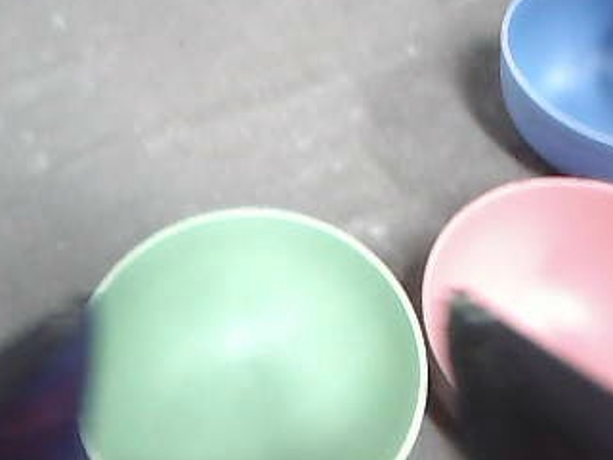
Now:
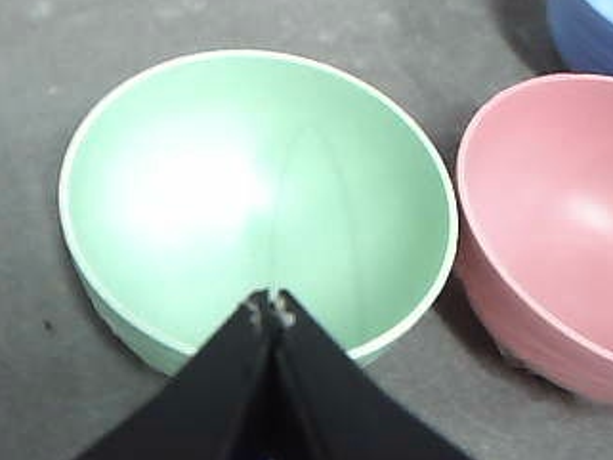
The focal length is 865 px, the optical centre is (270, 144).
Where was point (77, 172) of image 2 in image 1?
hidden
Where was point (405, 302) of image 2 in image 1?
[392, 443]
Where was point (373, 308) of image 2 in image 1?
[365, 452]
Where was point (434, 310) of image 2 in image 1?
[428, 416]
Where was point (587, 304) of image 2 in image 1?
hidden
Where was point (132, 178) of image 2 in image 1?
[137, 346]
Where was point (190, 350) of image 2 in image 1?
out of view
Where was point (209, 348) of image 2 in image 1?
on the gripper
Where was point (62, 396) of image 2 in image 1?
out of view
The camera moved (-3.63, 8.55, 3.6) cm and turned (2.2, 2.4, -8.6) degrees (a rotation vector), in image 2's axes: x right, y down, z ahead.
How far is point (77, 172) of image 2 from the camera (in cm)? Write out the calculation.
In image 1: hidden, so can't triangulate
Depth: about 32.9 cm
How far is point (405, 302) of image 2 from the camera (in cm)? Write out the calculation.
In image 1: (392, 443)
Lens distortion: small
Without the rotation = (392, 443) rotated by (-2.2, -2.4, 8.6) degrees = (308, 492)
Shift in y = 492 - 302 = 190 px
Pixels from centre = 492 - 144 = 348 px
Depth = (focal length * move down - pixels from centre * move ahead) / shift = (865 * 8.55 - 348 * 3.6) / 190 = (7395.75 - 1252.8) / 190 = 6142.95 / 190 = 32.3 cm
